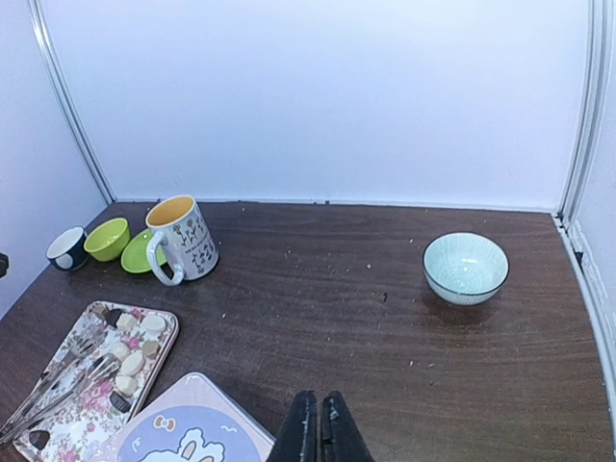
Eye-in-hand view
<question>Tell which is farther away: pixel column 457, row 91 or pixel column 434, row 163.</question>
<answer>pixel column 434, row 163</answer>
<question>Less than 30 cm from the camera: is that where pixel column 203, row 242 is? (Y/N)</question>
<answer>N</answer>
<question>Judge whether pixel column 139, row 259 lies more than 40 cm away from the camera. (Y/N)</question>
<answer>Y</answer>
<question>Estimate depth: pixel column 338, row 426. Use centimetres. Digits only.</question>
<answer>7.1</answer>
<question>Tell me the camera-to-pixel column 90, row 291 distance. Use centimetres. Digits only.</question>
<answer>53.6</answer>
